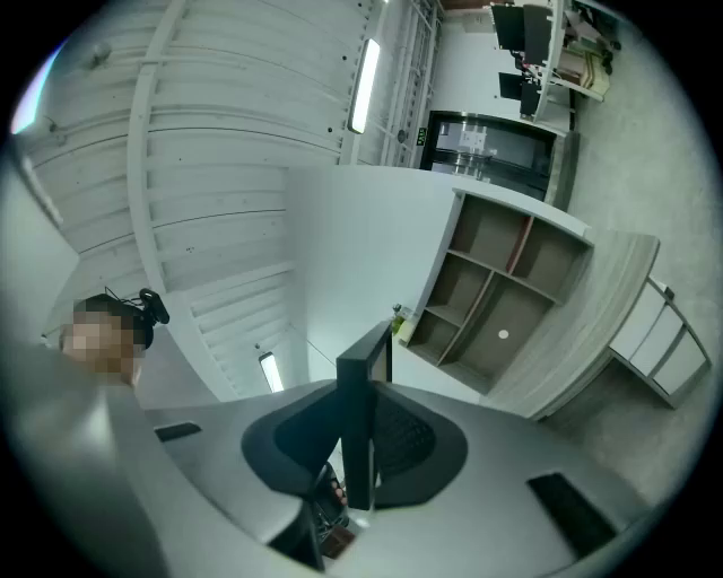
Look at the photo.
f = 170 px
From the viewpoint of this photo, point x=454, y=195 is 26.6 inches away.
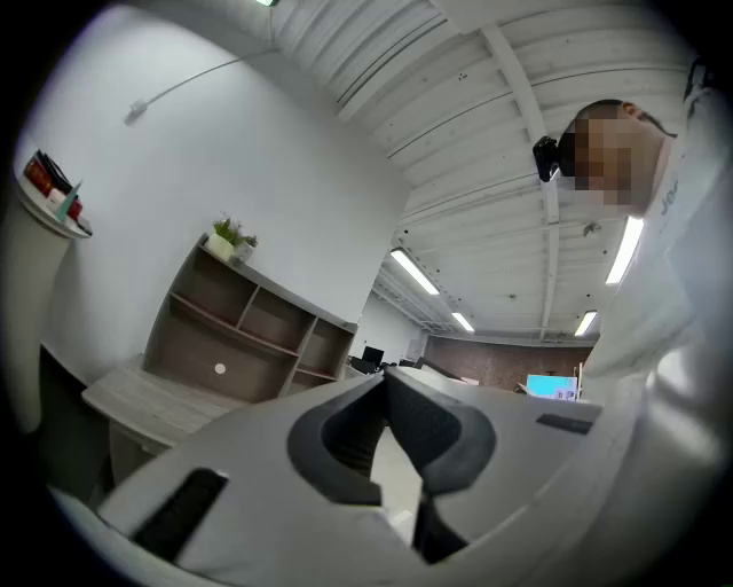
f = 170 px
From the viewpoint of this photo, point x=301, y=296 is 35.1 inches away.
